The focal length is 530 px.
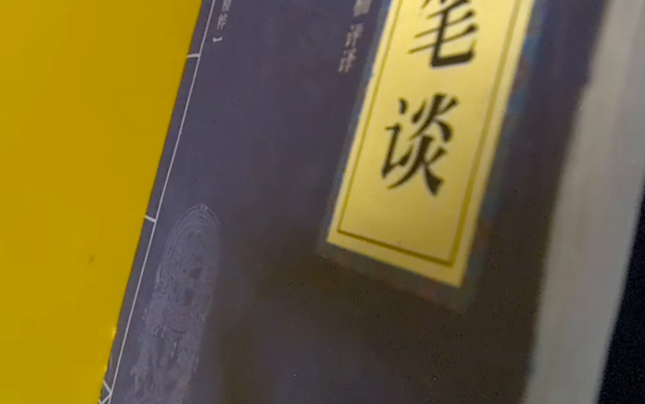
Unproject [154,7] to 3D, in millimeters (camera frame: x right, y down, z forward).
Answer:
(-53, -56, 155)

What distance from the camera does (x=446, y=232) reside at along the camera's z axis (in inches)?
3.45

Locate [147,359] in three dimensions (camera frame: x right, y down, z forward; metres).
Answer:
(-0.050, 0.041, 0.146)

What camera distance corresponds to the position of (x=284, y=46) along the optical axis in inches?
5.09

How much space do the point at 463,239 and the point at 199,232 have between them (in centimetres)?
7.7

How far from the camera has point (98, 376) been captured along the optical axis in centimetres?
16.0

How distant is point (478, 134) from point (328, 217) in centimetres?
3.3

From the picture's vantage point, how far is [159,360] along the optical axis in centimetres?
14.1

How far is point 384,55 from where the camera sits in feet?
0.342

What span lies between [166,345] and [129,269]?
0.110ft

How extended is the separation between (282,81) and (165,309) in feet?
0.220

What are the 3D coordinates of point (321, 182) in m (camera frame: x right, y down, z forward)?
(-0.001, -0.004, 0.110)

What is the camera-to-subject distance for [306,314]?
0.348ft

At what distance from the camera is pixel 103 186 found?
0.500 feet

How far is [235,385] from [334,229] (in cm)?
4.1

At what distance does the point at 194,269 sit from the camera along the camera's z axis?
13.8cm

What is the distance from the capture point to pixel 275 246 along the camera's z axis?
0.385 feet
